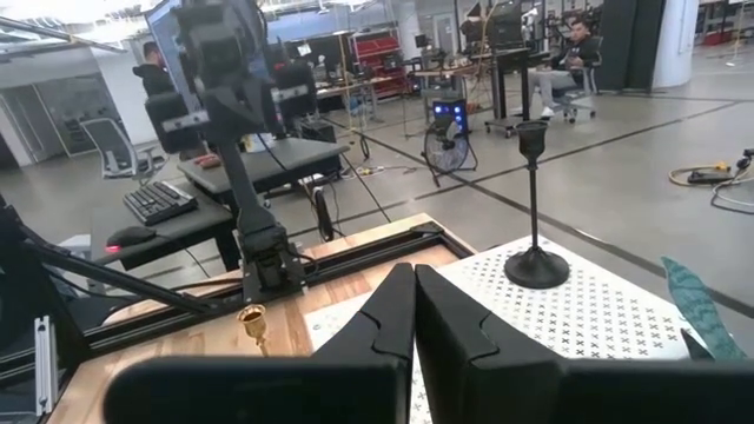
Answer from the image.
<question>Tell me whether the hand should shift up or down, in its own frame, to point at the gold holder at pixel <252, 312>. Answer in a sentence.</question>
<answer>For pointing at the gold holder at pixel <252, 312>, the required vertical shift in the gripper's frame is down.</answer>
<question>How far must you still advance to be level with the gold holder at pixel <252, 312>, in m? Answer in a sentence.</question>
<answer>Only counting the approach direction, the gold holder at pixel <252, 312> is forward of the fingertip plane by 0.292 m.</answer>
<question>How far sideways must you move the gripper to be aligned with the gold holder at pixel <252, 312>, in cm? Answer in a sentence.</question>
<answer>Seen from the wrist camera, the gold holder at pixel <252, 312> is offset from the fingertips by 16.1 cm to the left.</answer>
